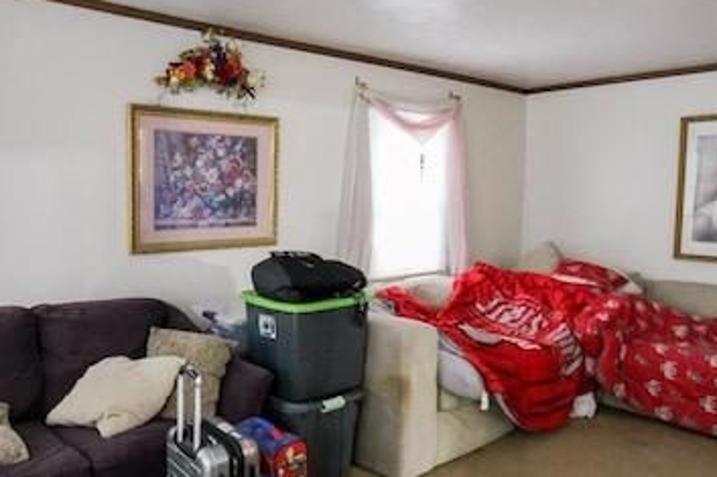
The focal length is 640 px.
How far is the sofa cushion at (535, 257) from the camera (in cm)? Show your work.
Opposite edges: (518, 258), (563, 258)
Physical size: about 35.4 cm
Apparent size = 563 - 518 = 45 px
Distance from the camera = focal length * physical size / apparent size = 640 * 35.4 / 45 = 503.5 cm
